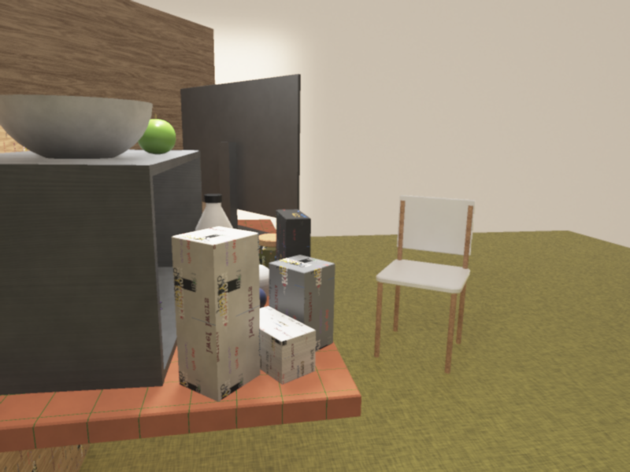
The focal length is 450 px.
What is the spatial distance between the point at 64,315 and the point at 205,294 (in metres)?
0.167

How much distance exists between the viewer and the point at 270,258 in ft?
3.021

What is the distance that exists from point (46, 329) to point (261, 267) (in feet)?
1.245

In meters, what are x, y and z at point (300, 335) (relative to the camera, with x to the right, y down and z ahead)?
(-0.018, 0.124, 0.567)

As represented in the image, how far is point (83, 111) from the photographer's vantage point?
54.1cm

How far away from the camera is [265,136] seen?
3.949 feet

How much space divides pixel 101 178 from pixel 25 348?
22.0 centimetres

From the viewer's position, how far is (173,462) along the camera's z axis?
167.0cm

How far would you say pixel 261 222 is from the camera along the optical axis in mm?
1612

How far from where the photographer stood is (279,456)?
170.8cm

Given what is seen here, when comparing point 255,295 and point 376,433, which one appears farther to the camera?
point 376,433

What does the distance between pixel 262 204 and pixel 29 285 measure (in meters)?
0.780

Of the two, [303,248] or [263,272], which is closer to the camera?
[303,248]

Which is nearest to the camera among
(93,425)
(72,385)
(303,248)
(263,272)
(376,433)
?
(93,425)

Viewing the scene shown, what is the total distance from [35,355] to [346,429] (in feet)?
5.140

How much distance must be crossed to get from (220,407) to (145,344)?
0.118m

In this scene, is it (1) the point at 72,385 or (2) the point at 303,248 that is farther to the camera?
(2) the point at 303,248

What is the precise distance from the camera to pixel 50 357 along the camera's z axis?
1.733 ft

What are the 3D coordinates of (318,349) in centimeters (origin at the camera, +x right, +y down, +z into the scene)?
(0.5, 16.3, 65.2)

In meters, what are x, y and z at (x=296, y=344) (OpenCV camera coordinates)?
(-0.023, 0.134, 0.565)

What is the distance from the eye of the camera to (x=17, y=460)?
1165 millimetres

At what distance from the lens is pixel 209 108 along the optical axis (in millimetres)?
1380

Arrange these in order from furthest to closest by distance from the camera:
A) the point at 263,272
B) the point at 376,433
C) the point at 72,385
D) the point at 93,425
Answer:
the point at 376,433 → the point at 263,272 → the point at 72,385 → the point at 93,425
